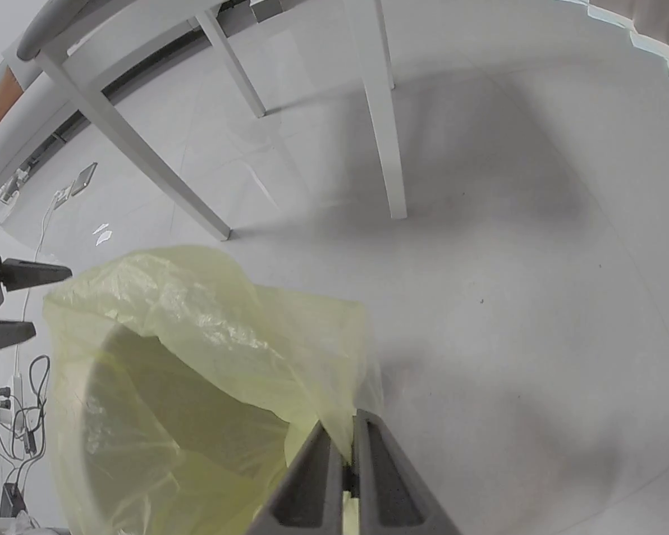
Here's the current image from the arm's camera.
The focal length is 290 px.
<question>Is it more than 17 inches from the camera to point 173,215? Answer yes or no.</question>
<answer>yes</answer>
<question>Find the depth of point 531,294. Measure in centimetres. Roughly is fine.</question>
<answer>Close to 35 centimetres.</answer>
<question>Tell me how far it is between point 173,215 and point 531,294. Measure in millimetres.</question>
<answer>approx 724 millimetres</answer>
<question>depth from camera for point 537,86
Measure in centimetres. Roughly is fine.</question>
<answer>Estimated at 50 centimetres.</answer>
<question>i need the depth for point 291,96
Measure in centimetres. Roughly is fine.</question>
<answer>About 70 centimetres from the camera.</answer>
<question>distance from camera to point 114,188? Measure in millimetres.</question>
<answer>Roughly 805 millimetres from the viewpoint.</answer>
